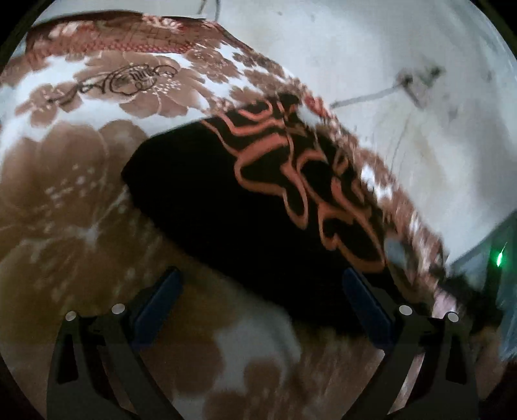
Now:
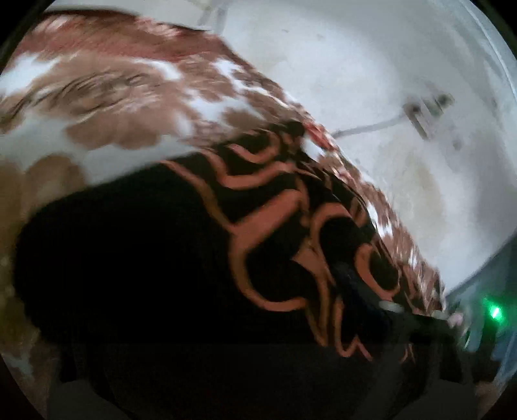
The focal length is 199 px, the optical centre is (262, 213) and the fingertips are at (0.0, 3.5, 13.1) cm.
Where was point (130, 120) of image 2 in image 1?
[164, 99]
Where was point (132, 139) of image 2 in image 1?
[169, 111]
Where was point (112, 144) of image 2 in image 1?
[156, 114]
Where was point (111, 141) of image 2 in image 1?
[155, 113]
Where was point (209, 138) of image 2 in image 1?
[221, 109]
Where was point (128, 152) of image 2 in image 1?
[168, 118]
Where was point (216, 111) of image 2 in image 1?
[224, 90]
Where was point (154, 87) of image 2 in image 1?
[175, 74]
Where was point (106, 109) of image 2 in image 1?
[145, 92]
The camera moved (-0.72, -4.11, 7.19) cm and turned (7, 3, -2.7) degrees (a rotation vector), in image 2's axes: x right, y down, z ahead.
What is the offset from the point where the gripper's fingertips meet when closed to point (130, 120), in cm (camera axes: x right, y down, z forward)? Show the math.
Match in image 1: (164, 99)
Lens distortion: too large to triangulate
Depth by eye: about 13.8 cm
Right of the camera: about -12.2 cm
Down from the camera: about -8.6 cm
From the fingertips = (right, down, depth) - fingertips = (-12.2, -8.6, 13.8) - (0.0, 3.5, 13.1) = (-12.2, -12.1, 0.7) cm
Would the fingertips close on that exact spot? no
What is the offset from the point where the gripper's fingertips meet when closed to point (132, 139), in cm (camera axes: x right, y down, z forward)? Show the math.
Match in image 1: (169, 111)
Lens distortion: too large to triangulate
Depth by eye: about 13.1 cm
Right of the camera: about -10.8 cm
Down from the camera: about -6.2 cm
From the fingertips = (right, down, depth) - fingertips = (-10.8, -6.2, 13.1) - (0.0, 3.5, 13.1) = (-10.8, -9.7, 0.0) cm
Would the fingertips close on that exact spot? no
